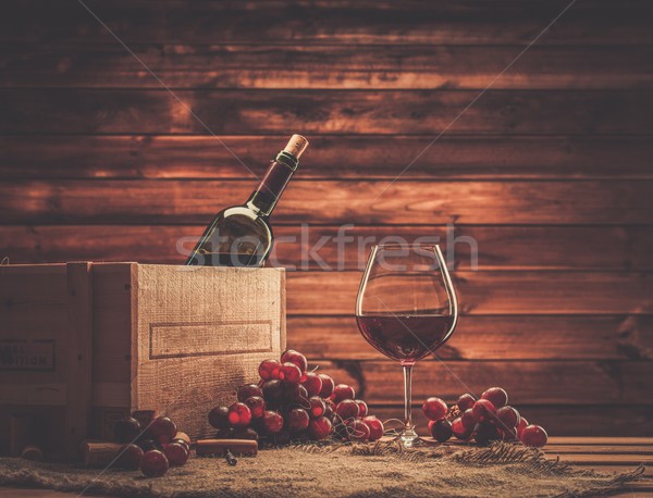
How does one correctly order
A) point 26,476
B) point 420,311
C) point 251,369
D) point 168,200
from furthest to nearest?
1. point 168,200
2. point 251,369
3. point 420,311
4. point 26,476

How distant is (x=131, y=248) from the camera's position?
6.68 ft

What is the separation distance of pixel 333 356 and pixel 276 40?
91 cm

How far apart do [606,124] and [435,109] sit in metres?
0.49

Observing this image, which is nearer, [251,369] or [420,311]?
[420,311]

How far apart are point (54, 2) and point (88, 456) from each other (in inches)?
63.8

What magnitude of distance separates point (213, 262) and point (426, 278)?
452mm

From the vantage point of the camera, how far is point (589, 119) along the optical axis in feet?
6.84

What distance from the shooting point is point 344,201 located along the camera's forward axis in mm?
2055

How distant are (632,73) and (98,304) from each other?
5.65 feet

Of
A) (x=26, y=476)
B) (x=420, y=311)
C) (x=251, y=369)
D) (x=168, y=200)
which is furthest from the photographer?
(x=168, y=200)

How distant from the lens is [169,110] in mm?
2062

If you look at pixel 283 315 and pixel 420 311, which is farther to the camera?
pixel 283 315

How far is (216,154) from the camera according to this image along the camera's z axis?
205cm

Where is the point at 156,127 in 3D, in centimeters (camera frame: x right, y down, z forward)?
(-48, -34, 206)

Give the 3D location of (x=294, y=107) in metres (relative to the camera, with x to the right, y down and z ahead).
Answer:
(-0.09, -0.40, 2.06)

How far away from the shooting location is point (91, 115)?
206 centimetres

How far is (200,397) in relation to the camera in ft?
3.54

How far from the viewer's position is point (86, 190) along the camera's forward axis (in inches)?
80.9

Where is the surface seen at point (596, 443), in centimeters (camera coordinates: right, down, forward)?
(38, 27, 102)

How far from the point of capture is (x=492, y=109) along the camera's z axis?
6.81 ft

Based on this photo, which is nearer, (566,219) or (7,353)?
(7,353)

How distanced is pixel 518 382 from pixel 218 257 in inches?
43.8
